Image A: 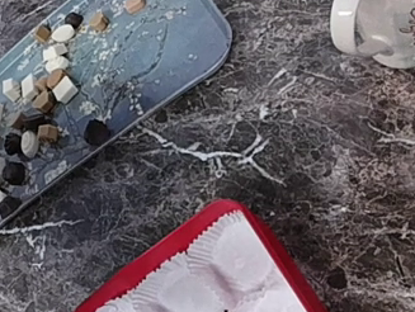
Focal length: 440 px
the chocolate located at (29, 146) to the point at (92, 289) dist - 0.212 m.
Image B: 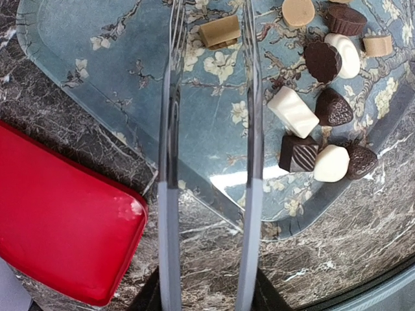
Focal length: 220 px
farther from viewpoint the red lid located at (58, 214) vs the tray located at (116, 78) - The red lid.
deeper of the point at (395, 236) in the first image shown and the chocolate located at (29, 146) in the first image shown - The chocolate located at (29, 146) in the first image shown.
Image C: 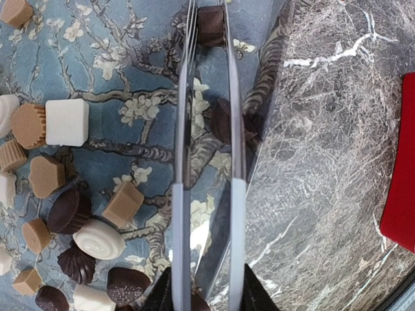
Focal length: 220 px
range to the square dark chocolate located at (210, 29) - 0.108 m.
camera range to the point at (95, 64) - 0.126 m.
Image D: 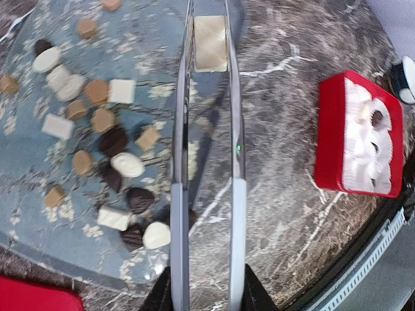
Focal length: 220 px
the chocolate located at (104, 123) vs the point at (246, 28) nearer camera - The chocolate located at (104, 123).
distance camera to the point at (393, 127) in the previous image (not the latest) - 0.162 m.
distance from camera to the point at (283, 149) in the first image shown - 0.380 m.
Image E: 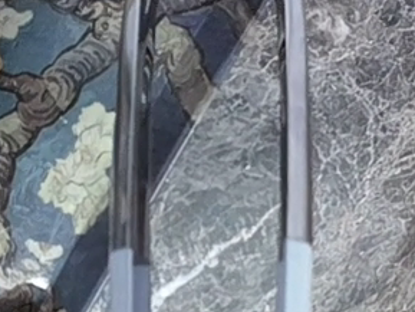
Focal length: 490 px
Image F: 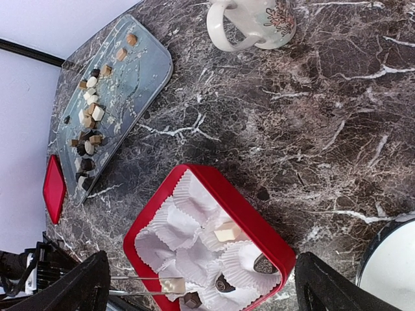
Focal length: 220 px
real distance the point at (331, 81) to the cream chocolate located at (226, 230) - 0.218 m.
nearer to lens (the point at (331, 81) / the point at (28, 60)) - The point at (331, 81).
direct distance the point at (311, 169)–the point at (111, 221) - 0.390 m.
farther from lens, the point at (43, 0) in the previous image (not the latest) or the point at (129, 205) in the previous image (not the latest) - The point at (43, 0) in the previous image (not the latest).
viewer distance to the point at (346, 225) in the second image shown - 0.207 m.
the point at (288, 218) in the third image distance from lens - 0.162 m.
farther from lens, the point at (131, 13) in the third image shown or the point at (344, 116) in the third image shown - The point at (344, 116) in the third image shown.
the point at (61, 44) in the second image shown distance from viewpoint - 0.127 m.
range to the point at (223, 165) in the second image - 0.167 m.
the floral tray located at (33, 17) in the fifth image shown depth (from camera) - 0.143 m.
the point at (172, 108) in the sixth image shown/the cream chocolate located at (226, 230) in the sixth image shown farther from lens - The point at (172, 108) in the sixth image shown.
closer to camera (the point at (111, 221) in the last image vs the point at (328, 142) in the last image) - The point at (328, 142) in the last image.
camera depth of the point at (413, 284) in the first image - 0.284 m.
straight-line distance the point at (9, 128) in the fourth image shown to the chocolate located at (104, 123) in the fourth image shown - 0.147 m.
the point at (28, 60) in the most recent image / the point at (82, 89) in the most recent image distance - 0.444 m.
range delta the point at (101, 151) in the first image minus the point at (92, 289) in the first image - 0.071 m.
